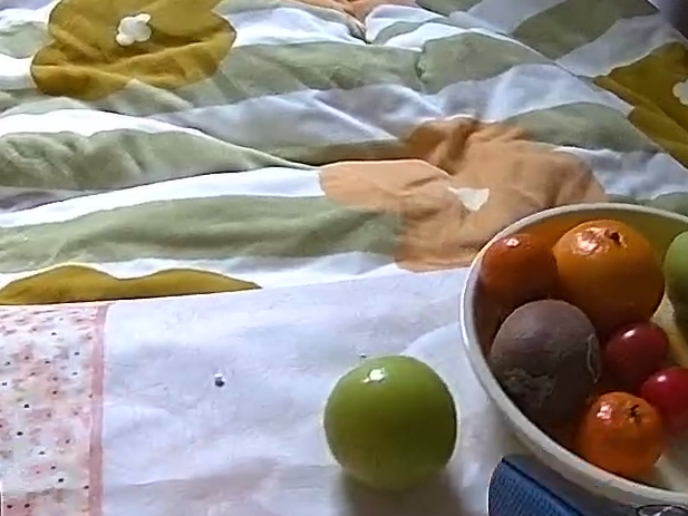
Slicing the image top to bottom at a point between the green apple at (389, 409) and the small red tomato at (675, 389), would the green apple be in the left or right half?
Left
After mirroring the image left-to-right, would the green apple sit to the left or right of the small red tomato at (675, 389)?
Right
